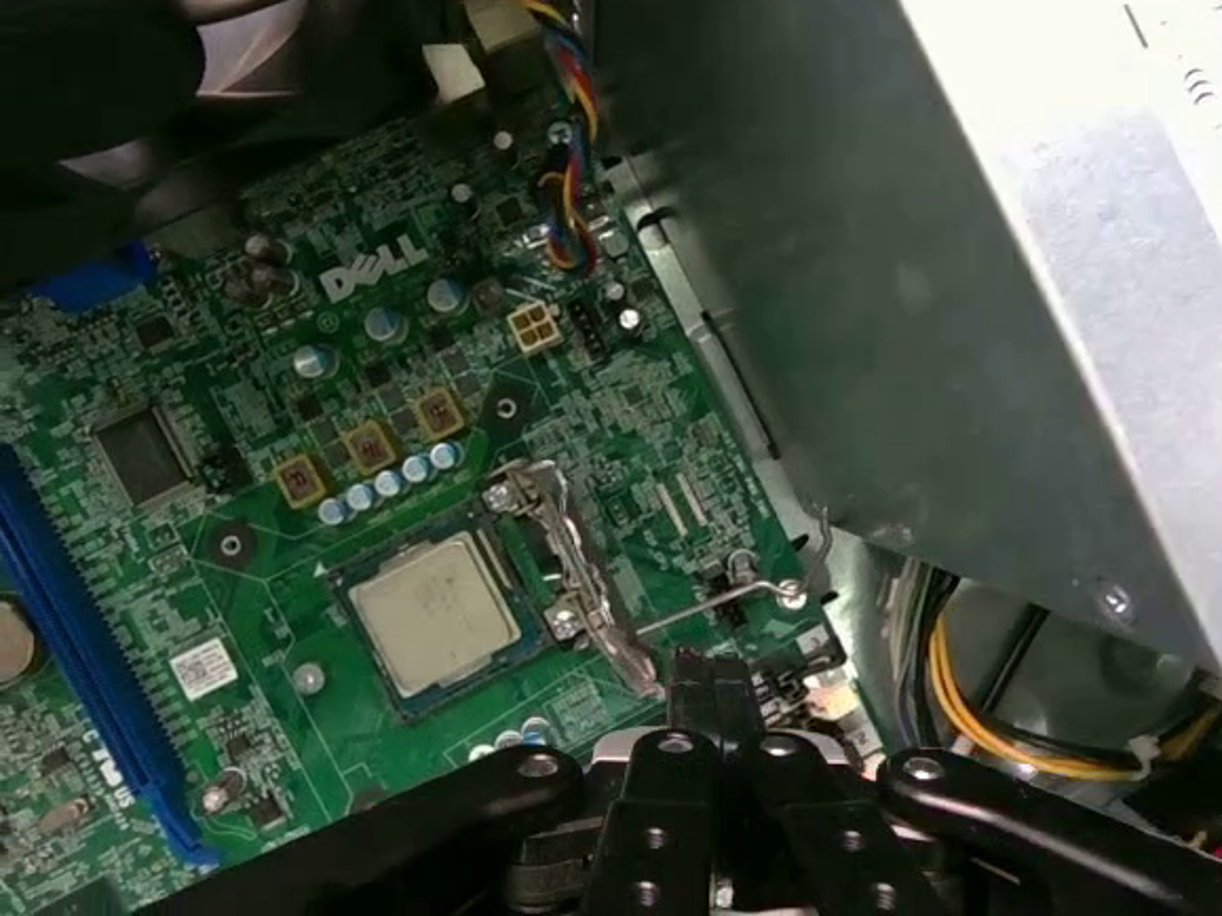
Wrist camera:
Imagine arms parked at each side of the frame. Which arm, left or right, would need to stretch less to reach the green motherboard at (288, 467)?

left

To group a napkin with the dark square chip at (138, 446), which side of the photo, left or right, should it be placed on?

left

